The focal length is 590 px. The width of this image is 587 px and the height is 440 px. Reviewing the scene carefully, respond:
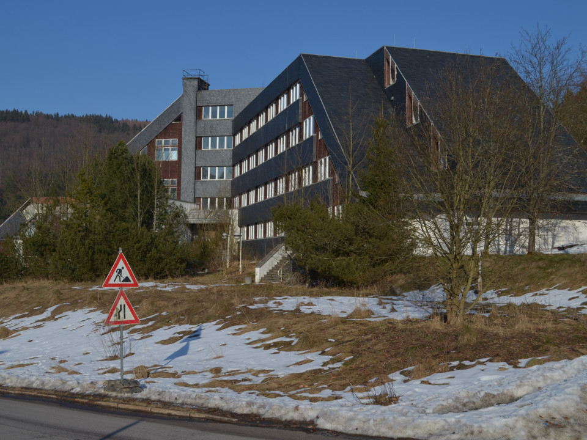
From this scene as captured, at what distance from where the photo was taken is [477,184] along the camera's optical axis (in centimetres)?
1427

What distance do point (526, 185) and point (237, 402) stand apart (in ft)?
38.6

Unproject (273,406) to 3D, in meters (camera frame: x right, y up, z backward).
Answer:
(-0.31, -2.91, -9.25)

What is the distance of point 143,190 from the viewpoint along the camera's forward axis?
1618 inches

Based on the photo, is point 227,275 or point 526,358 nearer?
point 526,358

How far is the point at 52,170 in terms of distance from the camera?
59.8 metres

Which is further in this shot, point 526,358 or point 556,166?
point 556,166

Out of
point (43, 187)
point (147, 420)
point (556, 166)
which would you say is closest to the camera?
point (147, 420)

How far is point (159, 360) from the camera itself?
48.5 feet

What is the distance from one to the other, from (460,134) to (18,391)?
11287 millimetres

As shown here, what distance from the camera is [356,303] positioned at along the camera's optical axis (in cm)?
1923

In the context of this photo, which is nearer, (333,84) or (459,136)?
(459,136)

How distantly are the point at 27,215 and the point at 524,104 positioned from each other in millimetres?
47260

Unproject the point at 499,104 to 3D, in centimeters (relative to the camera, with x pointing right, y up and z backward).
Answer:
(510, 285, -1467)

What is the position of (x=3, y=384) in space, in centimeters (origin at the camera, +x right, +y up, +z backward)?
(-643, -364, -1315)

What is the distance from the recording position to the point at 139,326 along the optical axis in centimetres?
1962

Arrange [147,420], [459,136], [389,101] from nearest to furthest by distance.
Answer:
[147,420]
[459,136]
[389,101]

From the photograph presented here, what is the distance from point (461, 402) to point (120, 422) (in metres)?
5.06

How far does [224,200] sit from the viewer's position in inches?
2094

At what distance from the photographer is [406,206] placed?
55.5ft

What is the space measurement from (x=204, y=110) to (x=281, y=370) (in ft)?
165

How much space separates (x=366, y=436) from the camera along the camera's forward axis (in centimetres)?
787

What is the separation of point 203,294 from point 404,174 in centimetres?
1189
